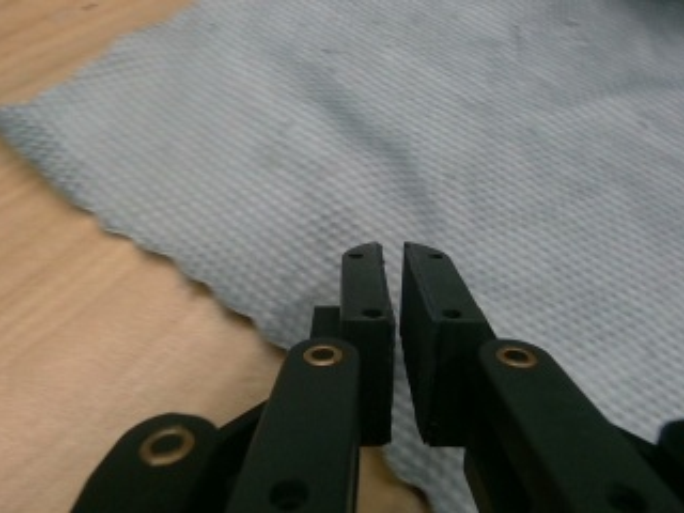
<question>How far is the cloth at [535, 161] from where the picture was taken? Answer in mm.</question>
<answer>140 mm from the camera.</answer>
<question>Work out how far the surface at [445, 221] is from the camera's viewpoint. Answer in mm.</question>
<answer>It's roughly 121 mm from the lens.</answer>
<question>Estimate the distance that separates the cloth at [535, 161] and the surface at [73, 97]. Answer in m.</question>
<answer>roughly 0.146 m</answer>
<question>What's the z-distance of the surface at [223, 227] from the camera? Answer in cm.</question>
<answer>About 12.4 cm from the camera.</answer>
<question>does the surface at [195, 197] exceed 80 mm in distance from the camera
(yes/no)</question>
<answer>yes</answer>
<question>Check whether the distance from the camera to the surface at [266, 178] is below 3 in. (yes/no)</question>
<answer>no</answer>
